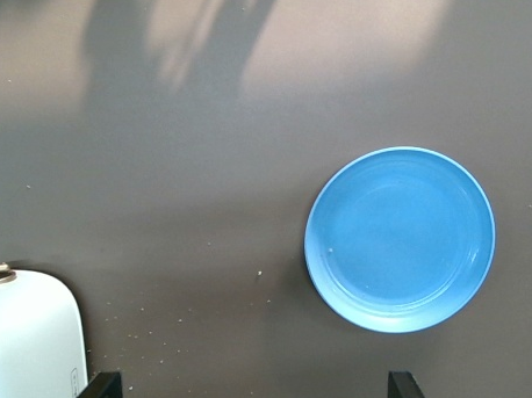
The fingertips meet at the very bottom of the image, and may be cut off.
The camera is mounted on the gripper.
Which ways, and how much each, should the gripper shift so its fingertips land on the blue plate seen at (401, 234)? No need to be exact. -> 135mm to the right / 9mm up / 322mm forward.
